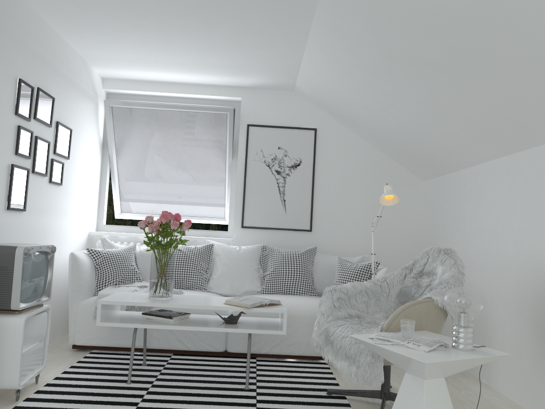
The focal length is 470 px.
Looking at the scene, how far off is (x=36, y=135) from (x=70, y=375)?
1.72m

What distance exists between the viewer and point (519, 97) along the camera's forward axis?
102 inches

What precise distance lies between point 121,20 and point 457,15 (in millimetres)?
2345

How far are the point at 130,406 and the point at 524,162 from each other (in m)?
2.83

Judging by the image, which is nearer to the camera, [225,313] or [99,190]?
[225,313]

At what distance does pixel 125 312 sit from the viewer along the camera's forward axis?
133 inches

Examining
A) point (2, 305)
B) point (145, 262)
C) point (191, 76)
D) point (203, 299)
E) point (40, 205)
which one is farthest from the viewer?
point (191, 76)

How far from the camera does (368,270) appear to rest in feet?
12.9

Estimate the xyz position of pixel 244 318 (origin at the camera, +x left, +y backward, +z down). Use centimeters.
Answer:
(21, -340, 82)

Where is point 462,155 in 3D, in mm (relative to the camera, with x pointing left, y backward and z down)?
(-1506, -3736, -390)

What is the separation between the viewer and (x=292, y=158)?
4.87 meters

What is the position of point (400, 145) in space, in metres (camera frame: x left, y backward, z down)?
(-1.19, -4.39, -0.55)

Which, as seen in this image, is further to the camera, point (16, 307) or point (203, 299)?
point (203, 299)

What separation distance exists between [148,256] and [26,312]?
1.70m

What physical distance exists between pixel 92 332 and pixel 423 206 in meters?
3.35

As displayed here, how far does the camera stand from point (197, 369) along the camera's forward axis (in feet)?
11.0

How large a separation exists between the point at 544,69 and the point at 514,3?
43cm

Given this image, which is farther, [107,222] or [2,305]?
[107,222]

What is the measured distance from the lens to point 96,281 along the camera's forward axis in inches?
155

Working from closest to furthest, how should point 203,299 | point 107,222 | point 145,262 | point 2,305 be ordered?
1. point 2,305
2. point 203,299
3. point 145,262
4. point 107,222

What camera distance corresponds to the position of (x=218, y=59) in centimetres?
414

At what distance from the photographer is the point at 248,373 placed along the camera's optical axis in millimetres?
3023

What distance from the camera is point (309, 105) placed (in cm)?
492
